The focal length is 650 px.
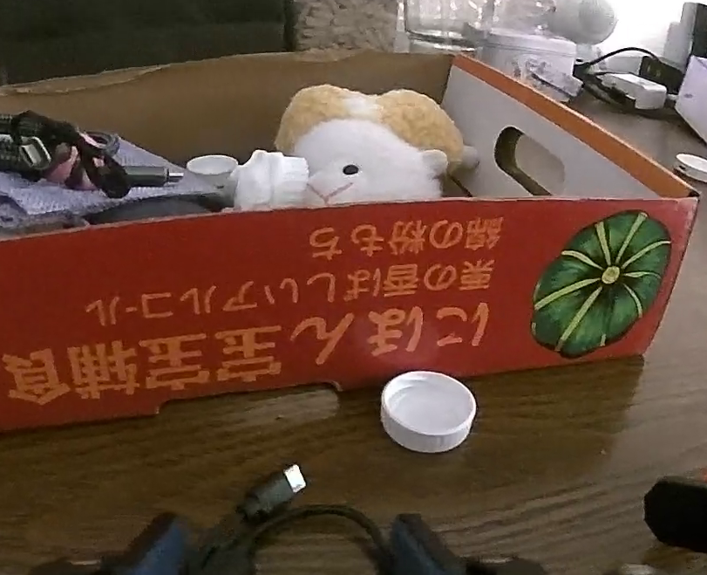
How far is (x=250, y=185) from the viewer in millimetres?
266

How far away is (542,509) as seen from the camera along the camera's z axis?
0.183 metres

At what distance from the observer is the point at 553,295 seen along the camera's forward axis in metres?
0.218

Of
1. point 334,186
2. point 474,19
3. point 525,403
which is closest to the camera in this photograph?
point 525,403

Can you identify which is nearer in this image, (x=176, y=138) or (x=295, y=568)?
(x=295, y=568)

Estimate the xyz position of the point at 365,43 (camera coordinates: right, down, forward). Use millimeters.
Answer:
(15, -235, 598)

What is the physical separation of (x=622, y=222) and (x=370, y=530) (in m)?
0.130

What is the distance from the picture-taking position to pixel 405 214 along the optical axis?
18.4 centimetres

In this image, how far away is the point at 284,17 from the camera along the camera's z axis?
580 mm

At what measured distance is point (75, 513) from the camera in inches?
6.65

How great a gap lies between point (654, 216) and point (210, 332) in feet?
0.506

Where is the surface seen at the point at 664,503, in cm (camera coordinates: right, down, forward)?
(8.8, 5.6, 15.9)

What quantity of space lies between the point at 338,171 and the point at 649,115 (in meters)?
0.503

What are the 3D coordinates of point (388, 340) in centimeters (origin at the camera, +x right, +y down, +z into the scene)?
(1.1, 1.7, 20.9)

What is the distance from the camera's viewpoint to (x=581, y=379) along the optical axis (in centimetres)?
23.8

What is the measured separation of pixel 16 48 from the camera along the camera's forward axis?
0.514 meters

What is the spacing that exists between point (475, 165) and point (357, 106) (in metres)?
0.083

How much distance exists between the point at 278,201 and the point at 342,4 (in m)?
0.372

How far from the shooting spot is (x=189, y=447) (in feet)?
0.640

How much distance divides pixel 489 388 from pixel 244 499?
0.321 ft

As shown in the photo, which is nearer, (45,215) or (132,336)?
(132,336)

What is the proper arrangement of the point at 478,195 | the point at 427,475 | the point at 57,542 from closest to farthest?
the point at 57,542
the point at 427,475
the point at 478,195

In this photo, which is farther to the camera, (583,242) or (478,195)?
(478,195)
